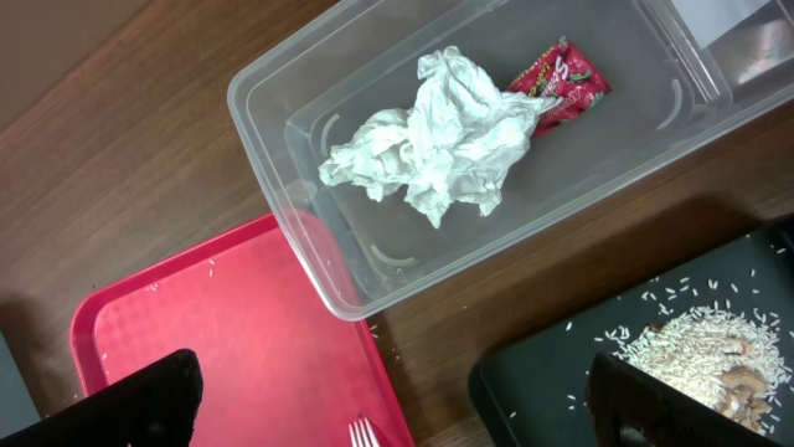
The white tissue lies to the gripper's right.
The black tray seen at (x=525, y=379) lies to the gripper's right.
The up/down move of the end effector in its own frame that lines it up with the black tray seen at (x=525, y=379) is 17.9 centimeters down.
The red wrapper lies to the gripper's right.
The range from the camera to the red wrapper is 30.7 centimeters.
